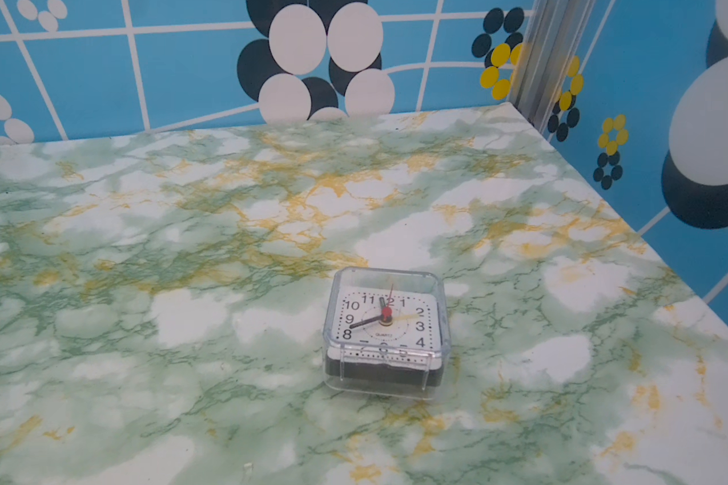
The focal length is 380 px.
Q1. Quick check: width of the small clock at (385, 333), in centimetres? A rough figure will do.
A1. approx. 6cm

